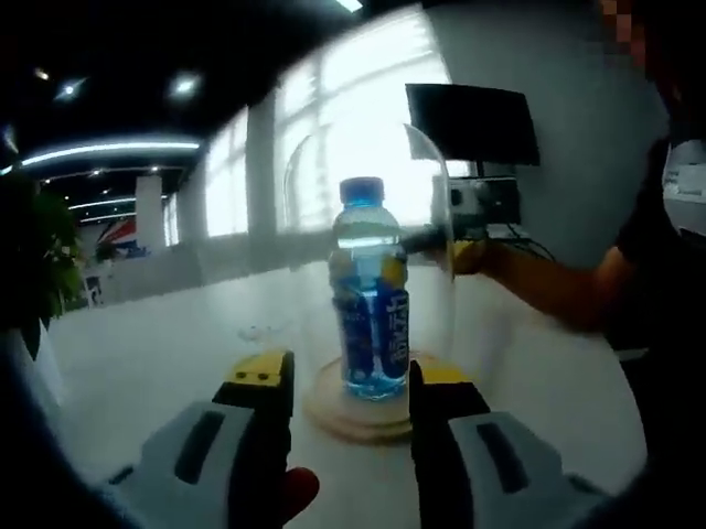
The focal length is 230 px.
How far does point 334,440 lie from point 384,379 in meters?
0.079

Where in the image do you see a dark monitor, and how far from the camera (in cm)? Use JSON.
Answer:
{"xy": [473, 123], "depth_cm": 82.0}

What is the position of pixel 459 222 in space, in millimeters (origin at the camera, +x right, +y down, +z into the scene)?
(151, -50, 324)

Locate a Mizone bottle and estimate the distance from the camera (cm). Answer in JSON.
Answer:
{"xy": [373, 314], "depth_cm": 18.9}

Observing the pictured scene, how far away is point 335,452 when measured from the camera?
0.150 meters

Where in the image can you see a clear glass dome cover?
(430, 220)

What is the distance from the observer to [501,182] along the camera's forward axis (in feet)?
3.008

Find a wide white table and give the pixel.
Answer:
(154, 353)

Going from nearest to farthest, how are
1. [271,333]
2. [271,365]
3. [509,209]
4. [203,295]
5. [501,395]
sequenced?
[271,365], [501,395], [271,333], [203,295], [509,209]

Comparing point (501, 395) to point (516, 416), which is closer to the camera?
point (516, 416)

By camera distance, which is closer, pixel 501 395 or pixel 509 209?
pixel 501 395

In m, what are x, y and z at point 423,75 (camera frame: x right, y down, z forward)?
(0.450, -1.254, 1.220)

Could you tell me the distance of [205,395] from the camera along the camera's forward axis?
211mm

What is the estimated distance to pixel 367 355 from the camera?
0.638ft

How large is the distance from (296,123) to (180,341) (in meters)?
2.282

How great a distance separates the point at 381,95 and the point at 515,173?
112.0 centimetres

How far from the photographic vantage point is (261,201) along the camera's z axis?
8.233 feet

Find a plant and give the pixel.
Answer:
[33,271]

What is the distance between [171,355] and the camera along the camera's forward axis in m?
0.291

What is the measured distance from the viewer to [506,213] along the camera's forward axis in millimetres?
925

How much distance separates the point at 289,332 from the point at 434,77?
1678 millimetres

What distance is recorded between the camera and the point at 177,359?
28.0 centimetres
